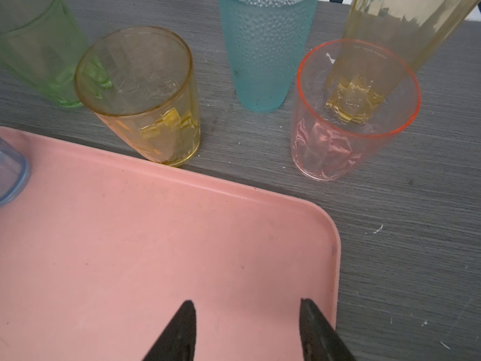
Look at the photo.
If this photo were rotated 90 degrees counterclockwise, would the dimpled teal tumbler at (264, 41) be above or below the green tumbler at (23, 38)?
above
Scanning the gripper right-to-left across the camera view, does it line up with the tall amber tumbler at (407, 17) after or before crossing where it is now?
before
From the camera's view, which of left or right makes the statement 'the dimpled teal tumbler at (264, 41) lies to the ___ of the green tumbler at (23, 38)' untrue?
left
